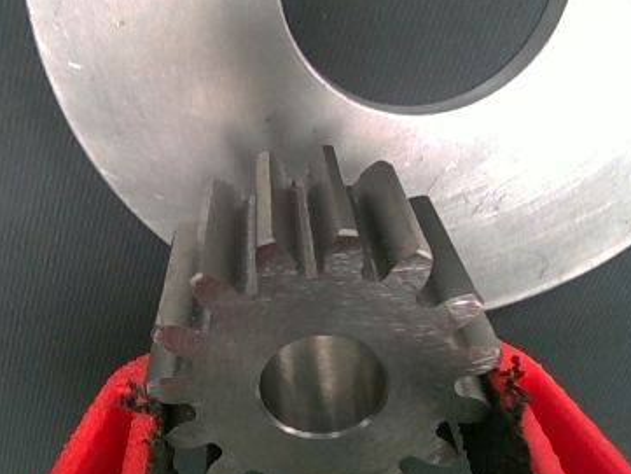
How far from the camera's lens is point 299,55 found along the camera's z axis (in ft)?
0.376

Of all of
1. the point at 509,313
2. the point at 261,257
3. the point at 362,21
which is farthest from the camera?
the point at 509,313

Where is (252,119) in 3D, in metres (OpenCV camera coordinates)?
(-0.011, -0.021, 0.119)

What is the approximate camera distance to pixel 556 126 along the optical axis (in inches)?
4.88

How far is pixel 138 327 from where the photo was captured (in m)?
0.144

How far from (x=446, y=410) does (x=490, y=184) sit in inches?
2.19

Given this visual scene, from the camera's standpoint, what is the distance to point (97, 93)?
0.113 metres

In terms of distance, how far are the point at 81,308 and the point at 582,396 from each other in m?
0.114

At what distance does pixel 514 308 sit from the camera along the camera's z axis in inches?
5.87

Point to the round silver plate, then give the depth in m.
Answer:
(144, 32), 0.110 m

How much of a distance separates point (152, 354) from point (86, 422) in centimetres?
1.1

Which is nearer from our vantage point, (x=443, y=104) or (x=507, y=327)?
(x=443, y=104)

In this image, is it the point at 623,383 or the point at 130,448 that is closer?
the point at 130,448

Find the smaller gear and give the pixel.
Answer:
[315, 340]

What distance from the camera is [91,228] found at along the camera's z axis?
133 millimetres

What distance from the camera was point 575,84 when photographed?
121 mm

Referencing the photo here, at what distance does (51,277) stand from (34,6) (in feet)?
0.187

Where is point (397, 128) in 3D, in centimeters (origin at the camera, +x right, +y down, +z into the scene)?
(1.5, -2.0, 12.2)

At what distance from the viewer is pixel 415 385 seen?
8.3 centimetres
